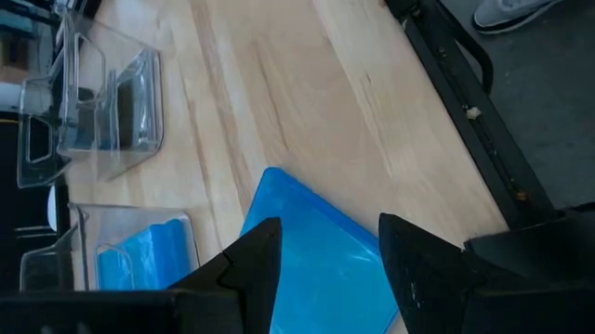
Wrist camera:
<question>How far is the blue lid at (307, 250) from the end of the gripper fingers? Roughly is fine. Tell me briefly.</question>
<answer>About 0.11 m straight-line.</answer>
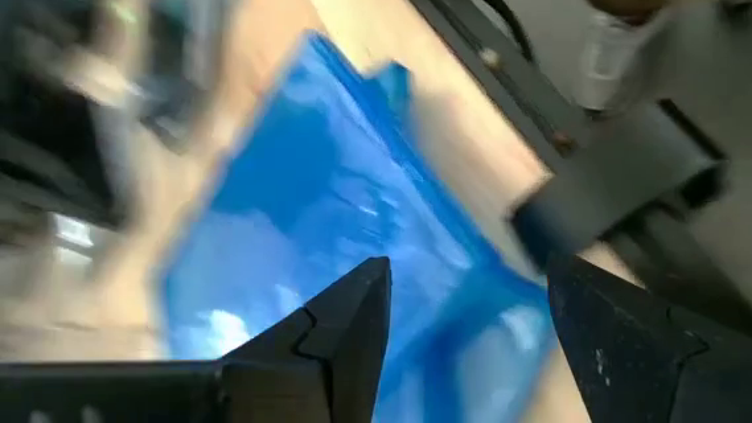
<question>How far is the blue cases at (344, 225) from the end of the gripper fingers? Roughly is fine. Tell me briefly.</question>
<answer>About 0.06 m straight-line.</answer>
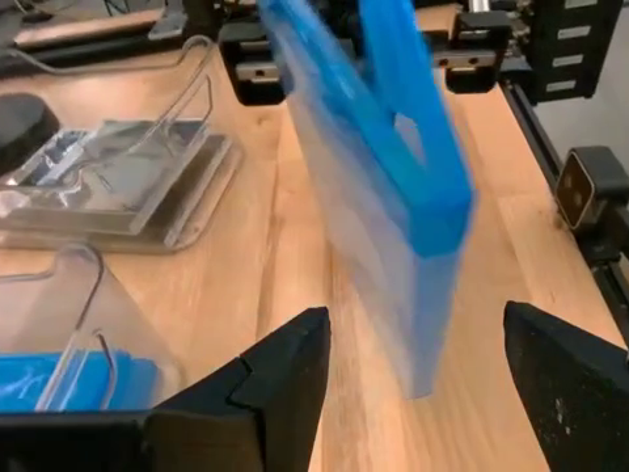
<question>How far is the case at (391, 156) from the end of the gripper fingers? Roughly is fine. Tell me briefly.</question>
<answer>About 0.04 m straight-line.</answer>
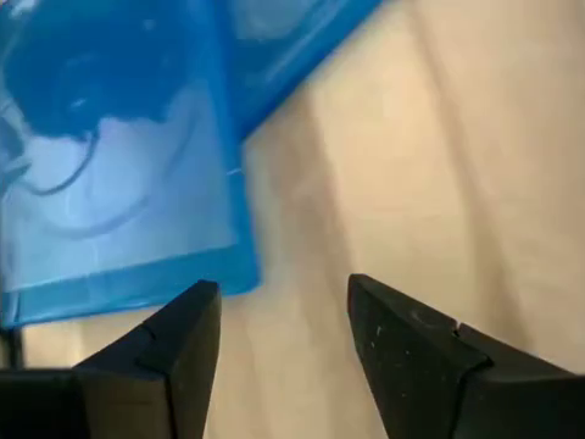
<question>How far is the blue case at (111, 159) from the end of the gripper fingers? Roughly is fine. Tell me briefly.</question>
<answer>About 0.10 m straight-line.</answer>
